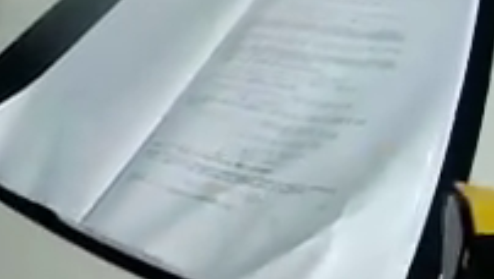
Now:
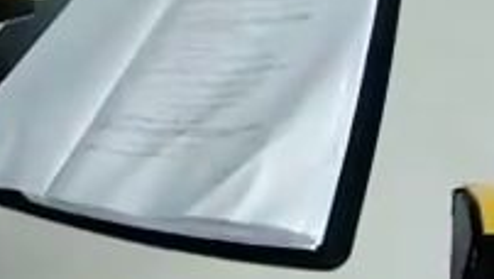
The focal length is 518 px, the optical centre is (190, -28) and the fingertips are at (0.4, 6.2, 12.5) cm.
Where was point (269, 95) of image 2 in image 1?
[344, 154]
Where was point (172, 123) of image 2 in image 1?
[232, 166]
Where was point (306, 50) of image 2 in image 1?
[388, 106]
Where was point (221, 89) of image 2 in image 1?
[290, 135]
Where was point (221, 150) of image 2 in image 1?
[286, 210]
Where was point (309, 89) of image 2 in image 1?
[389, 155]
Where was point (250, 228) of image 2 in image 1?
out of view
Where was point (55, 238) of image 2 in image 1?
[86, 272]
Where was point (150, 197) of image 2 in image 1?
[201, 250]
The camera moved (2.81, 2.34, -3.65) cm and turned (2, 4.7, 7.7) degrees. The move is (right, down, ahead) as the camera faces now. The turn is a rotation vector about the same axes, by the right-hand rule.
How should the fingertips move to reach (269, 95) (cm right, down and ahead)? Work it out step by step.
Match in image 1: (344, 154)
Lens distortion: too large to triangulate
Estimated depth ≈ 29.7 cm
Right of the camera ≈ 4.6 cm
Down from the camera ≈ 7.3 cm
From the fingertips = (right, down, depth) − fingertips = (4.6, 7.3, 29.7) − (0.4, 6.2, 12.5) = (4.2, 1.1, 17.2) cm
Is that point where the fingertips would close? no
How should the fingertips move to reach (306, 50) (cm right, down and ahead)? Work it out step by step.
Match in image 1: (388, 106)
Lens distortion: too large to triangulate
Estimated depth ≈ 31.8 cm
Right of the camera ≈ 7.3 cm
Down from the camera ≈ 4.9 cm
From the fingertips = (right, down, depth) − fingertips = (7.3, 4.9, 31.8) − (0.4, 6.2, 12.5) = (6.9, -1.3, 19.3) cm
Is that point where the fingertips would close? no
